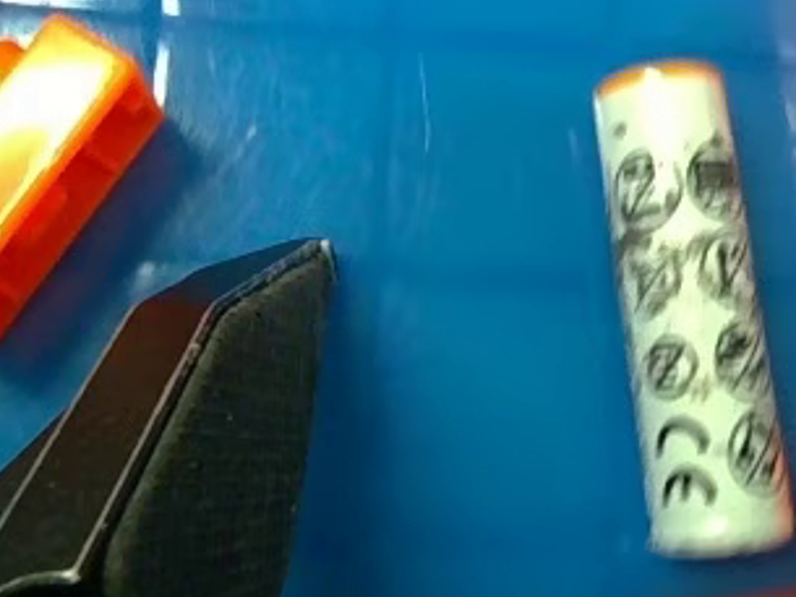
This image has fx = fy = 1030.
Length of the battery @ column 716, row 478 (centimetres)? 4.9 cm
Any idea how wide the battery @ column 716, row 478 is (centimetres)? 1.4 cm
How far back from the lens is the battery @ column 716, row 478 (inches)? 3.9 in
